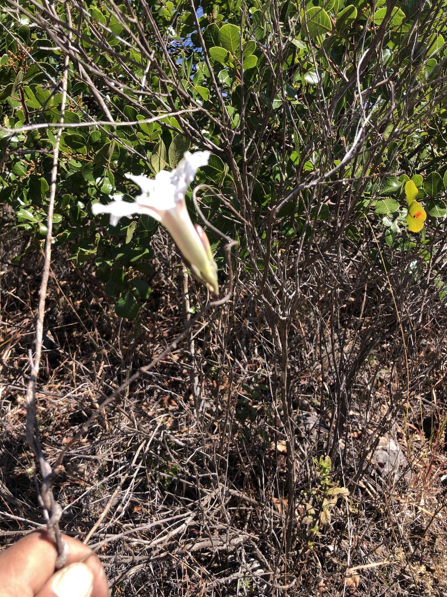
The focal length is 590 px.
How much distance separates the camera from the yellow butterfly (cm)? 73.8 centimeters
Estimate how far from the lens the point at column 320, row 24 is. (Unit: cm) 72.5 centimeters
In the actual world, the point at column 315, row 22 is how far from the yellow butterfly seen at column 414, row 209 (cm)? 25.9 centimeters
Does the gap between the lens and the point at column 33, row 103 exceed 100 centimeters? (yes/no) no
how far is it the point at column 446, row 126 to the point at column 33, row 103
(Unit: cm) 59.8 centimeters
How far does the camera sit from the point at column 315, row 22 (cm)? 72.4 centimeters
